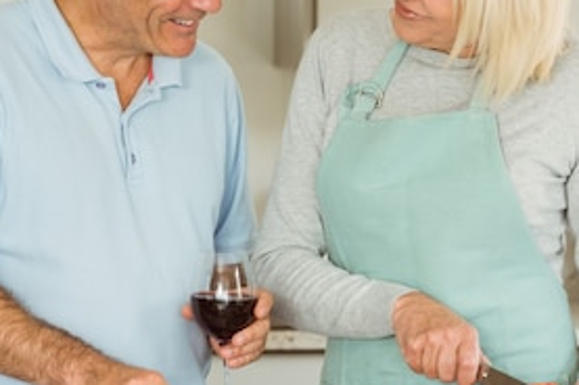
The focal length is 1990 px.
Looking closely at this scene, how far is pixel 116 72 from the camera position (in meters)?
2.47

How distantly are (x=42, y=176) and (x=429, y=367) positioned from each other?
1.70ft

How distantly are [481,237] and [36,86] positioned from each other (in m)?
0.59

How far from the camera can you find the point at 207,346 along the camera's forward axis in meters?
2.52

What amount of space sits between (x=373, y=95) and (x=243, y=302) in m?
0.45

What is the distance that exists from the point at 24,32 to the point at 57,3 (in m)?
0.08

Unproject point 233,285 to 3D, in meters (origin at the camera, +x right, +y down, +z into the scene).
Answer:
(-0.06, 0.10, 2.18)

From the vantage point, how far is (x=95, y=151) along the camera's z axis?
95.0 inches

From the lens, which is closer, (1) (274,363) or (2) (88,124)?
(2) (88,124)

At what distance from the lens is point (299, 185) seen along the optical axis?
2.54 metres

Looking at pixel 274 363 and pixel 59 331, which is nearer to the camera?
pixel 59 331

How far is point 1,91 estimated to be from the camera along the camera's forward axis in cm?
237

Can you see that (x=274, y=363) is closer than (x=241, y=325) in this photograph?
No

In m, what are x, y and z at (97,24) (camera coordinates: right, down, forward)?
(-0.24, -0.21, 2.45)

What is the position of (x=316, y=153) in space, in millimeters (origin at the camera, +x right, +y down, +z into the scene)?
(35, -50, 2549)

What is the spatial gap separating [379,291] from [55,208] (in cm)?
41

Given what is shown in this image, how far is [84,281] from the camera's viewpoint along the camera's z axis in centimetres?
239

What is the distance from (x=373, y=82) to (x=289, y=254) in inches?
9.6

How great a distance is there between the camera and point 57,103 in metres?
2.41

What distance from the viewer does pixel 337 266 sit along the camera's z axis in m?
2.56

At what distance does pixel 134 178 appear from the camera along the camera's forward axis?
95.9 inches
